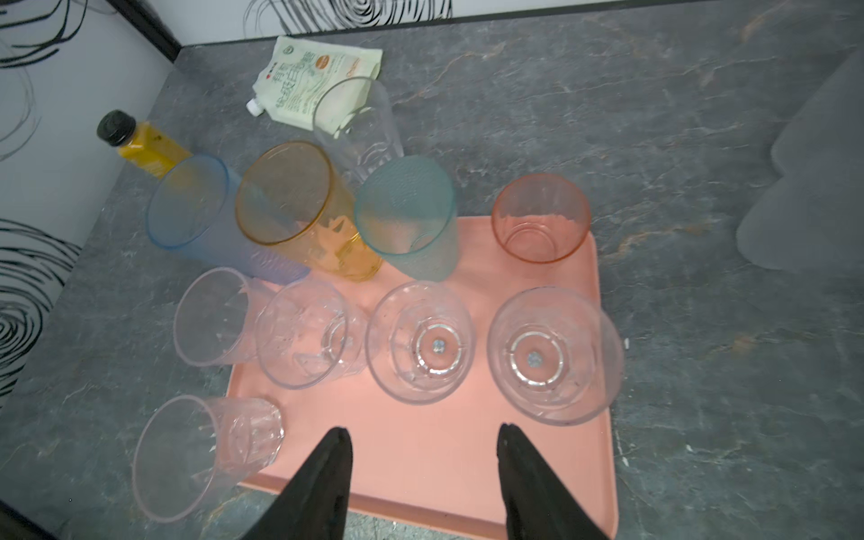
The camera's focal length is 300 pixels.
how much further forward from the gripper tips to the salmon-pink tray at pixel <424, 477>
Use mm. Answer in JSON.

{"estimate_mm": 104}

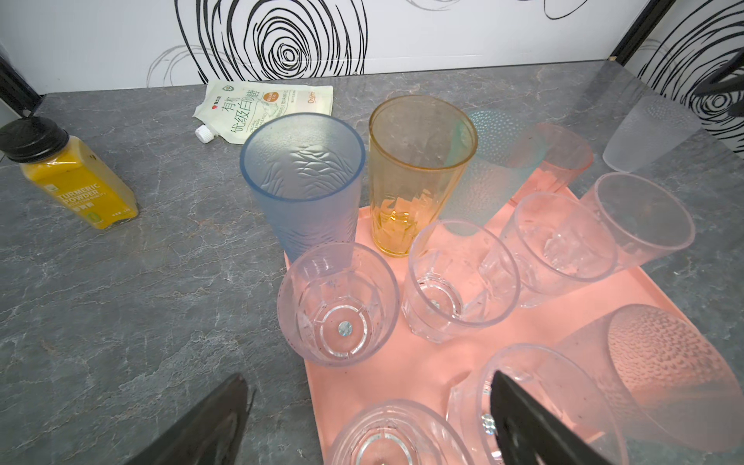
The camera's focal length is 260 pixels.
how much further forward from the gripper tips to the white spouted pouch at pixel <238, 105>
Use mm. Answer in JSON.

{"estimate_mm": 385}

